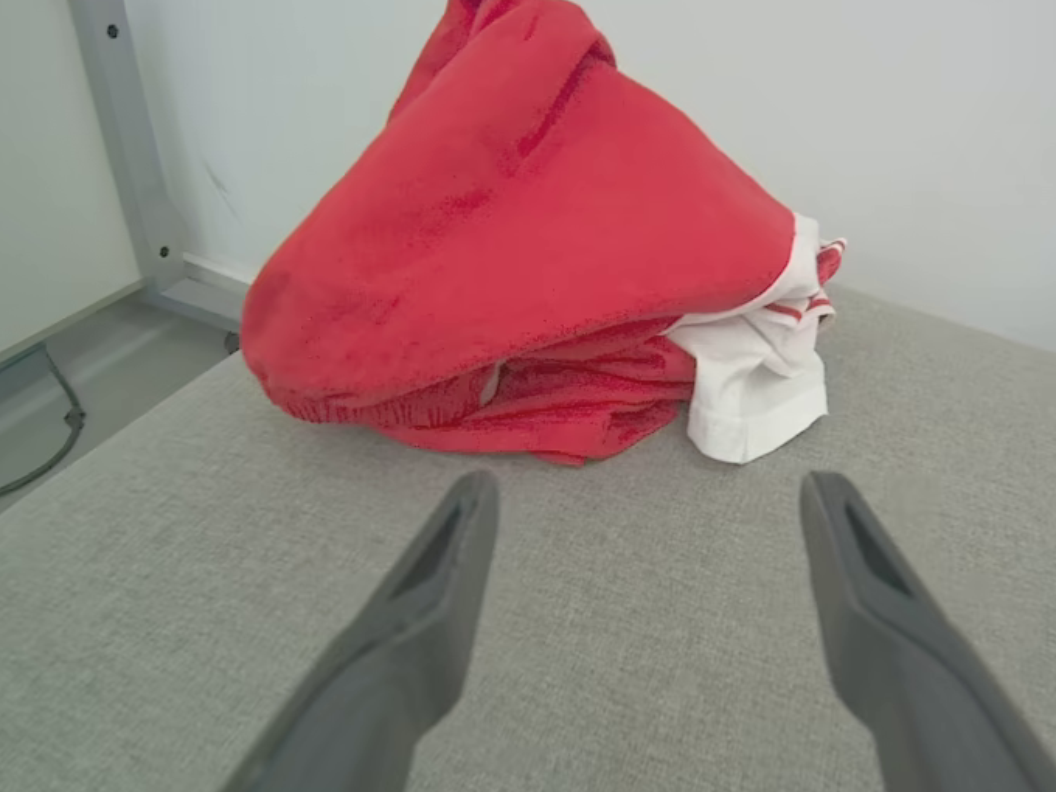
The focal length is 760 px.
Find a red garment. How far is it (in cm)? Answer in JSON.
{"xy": [542, 221], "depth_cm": 27.0}
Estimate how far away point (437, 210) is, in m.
0.253
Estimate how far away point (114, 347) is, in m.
0.824
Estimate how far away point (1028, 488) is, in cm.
30.8
